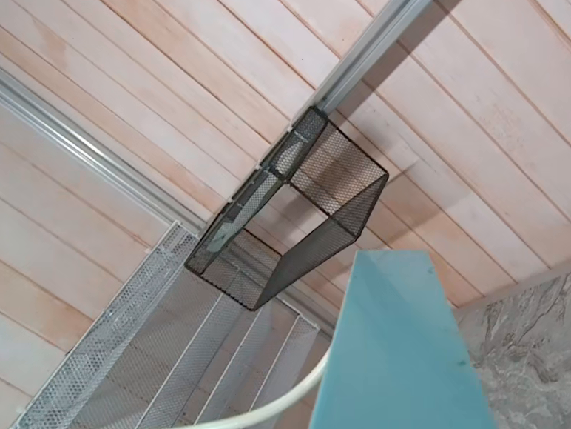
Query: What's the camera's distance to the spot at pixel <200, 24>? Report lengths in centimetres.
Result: Approx. 70.6 centimetres.
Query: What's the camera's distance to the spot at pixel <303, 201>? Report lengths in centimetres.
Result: Approx. 84.1 centimetres.
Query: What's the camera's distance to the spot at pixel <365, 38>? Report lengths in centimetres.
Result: Approx. 52.5 centimetres.
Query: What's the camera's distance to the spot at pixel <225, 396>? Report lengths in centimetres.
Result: Approx. 82.3 centimetres.
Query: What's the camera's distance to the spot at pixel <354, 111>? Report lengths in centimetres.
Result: Approx. 67.0 centimetres.
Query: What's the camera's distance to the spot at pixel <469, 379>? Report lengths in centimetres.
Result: Approx. 9.0 centimetres.
